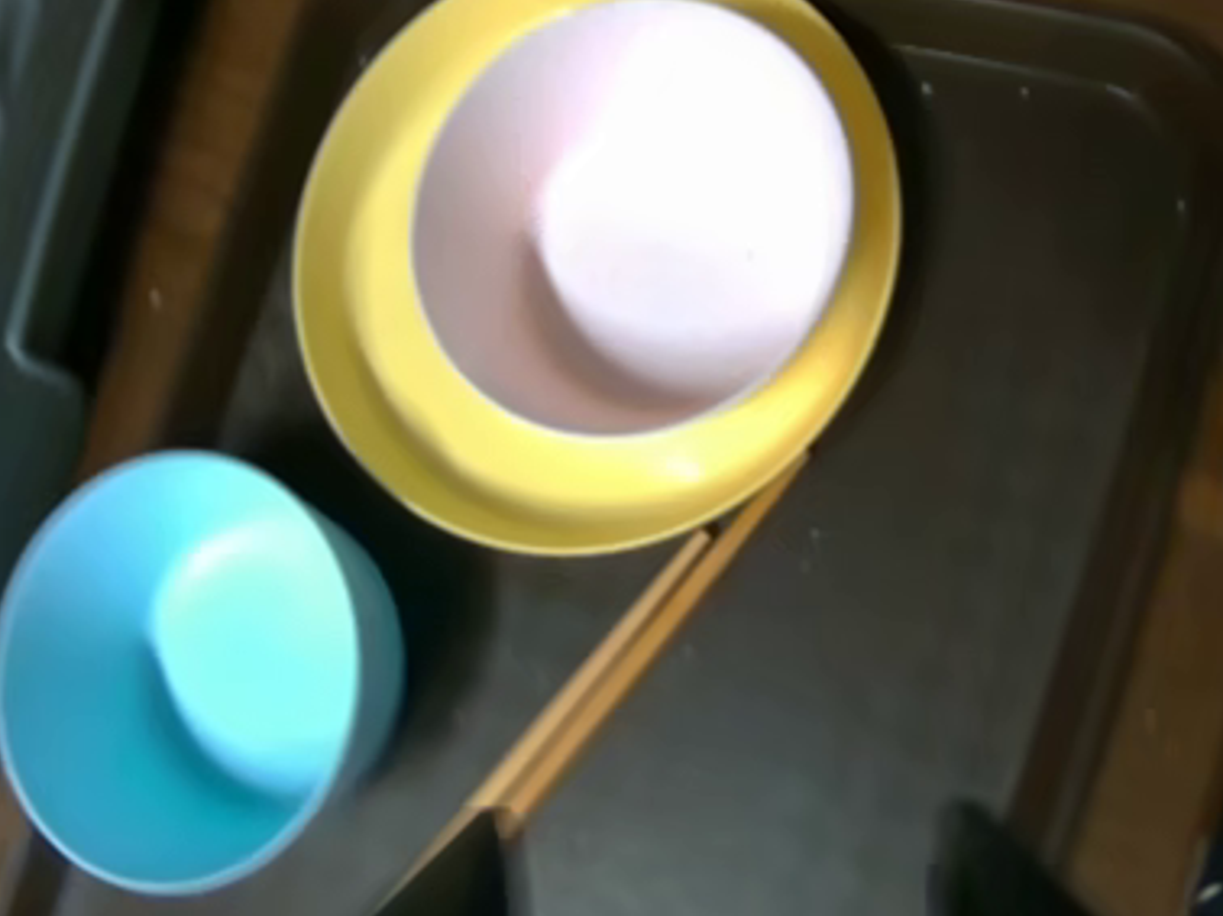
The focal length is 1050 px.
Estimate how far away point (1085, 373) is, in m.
0.288
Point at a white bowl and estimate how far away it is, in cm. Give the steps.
Pixel: (635, 192)
Opposite edges: (415, 215), (852, 215)
Apparent size = 852 − 415 = 437 px
Actual size ≈ 11.9 cm
Distance = focal length × actual size / apparent size = 1050 × 11.9 / 437 = 28.6 cm
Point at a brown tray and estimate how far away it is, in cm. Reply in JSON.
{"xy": [888, 678], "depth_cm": 29.0}
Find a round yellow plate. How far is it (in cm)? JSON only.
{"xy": [548, 493], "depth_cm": 31.4}
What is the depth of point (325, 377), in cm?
32.1
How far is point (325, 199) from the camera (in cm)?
32.8
